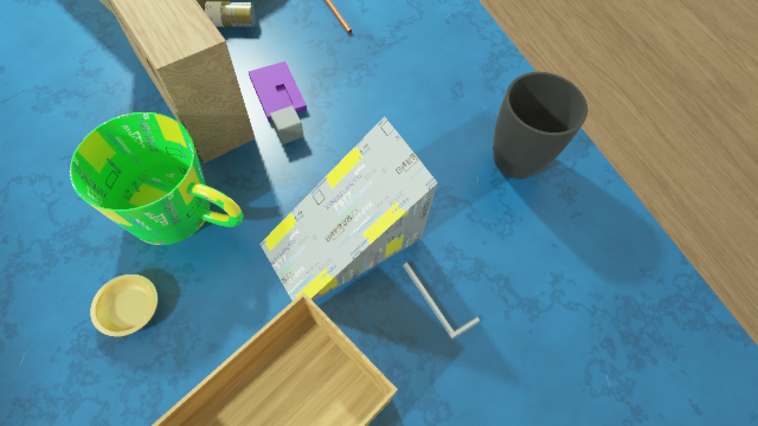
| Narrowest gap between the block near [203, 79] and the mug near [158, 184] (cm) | 1.0 |
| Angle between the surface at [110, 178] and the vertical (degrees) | 6 |
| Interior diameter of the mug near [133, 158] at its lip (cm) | 8.9 |
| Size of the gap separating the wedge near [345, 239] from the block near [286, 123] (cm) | 8.3 |
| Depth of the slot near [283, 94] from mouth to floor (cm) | 0.5 |
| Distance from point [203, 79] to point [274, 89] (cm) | 11.9 |
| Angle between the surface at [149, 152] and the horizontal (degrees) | 83 |
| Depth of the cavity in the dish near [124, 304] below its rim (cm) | 1.0 |
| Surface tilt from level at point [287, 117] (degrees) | 0 |
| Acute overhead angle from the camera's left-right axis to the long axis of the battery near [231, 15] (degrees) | 1 |
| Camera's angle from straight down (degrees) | 28 |
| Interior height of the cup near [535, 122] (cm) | 8.1 |
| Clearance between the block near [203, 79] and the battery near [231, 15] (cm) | 2.7 |
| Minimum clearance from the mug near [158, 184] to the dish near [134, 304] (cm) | 3.1 |
